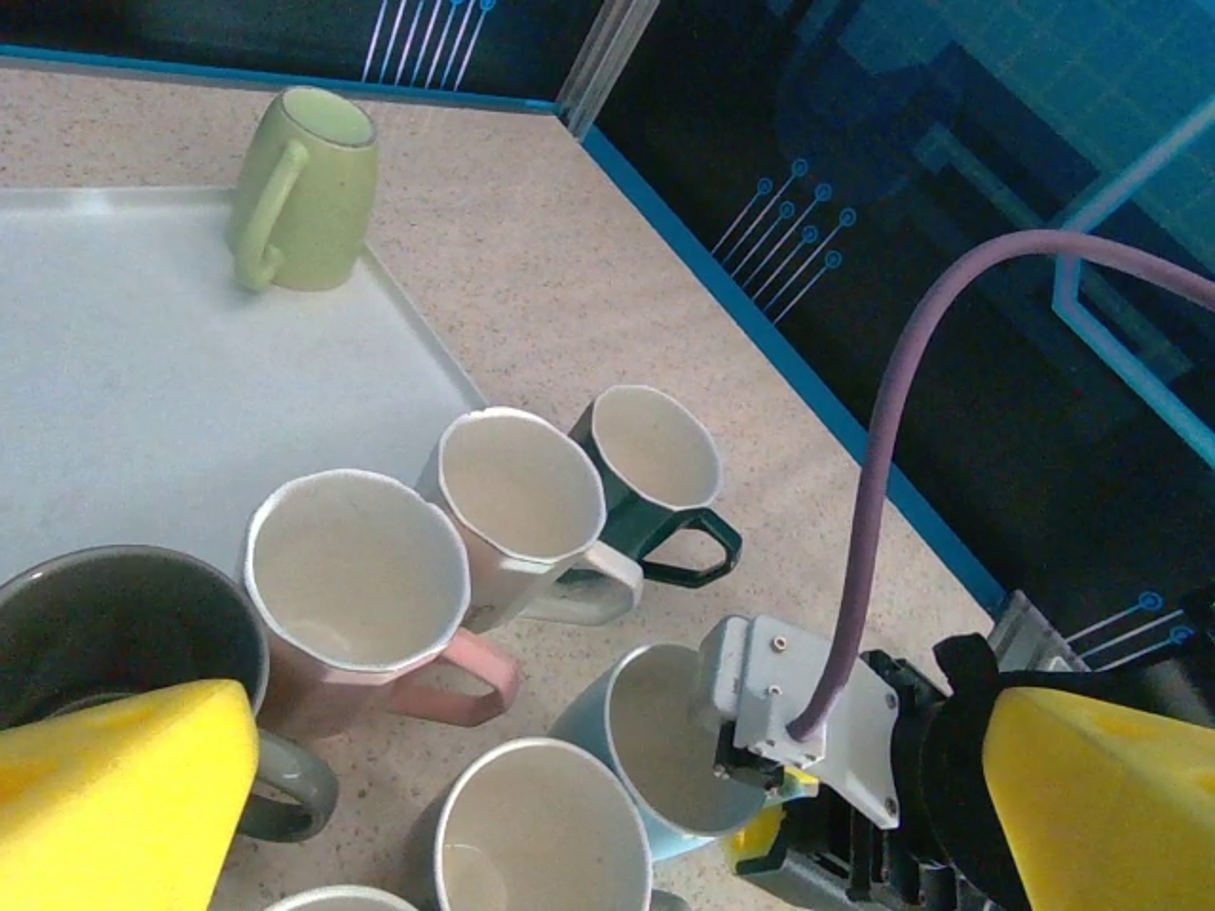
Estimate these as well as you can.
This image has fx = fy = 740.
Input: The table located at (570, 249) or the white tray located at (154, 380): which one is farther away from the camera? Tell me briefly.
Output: Probably the table.
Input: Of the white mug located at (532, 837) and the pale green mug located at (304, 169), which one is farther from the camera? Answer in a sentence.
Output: The farther one is the pale green mug.
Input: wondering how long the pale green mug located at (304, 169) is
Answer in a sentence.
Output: I'd say 12.1 centimetres.
